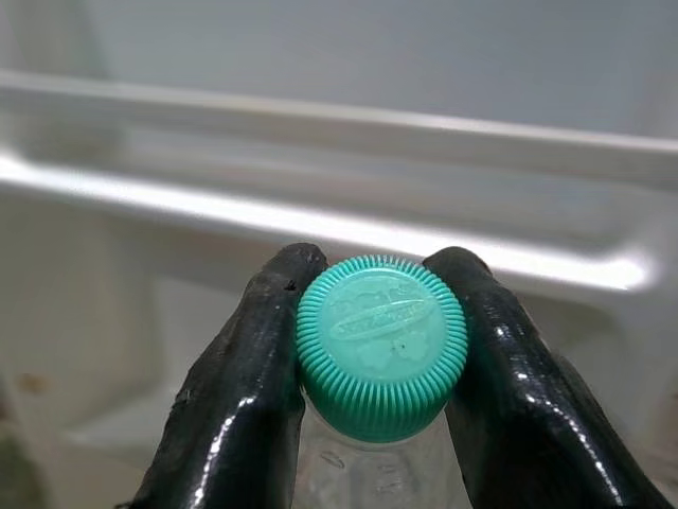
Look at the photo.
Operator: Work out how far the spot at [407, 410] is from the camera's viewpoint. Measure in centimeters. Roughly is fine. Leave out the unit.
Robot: 7
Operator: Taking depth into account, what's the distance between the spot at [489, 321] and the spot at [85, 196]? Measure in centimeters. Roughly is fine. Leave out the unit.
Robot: 21
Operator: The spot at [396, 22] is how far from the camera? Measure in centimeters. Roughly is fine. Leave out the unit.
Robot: 18
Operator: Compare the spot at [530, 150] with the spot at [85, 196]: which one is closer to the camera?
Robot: spot at [530, 150]
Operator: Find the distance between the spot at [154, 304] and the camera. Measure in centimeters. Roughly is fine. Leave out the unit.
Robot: 31
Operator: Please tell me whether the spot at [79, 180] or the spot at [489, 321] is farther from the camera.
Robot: spot at [79, 180]
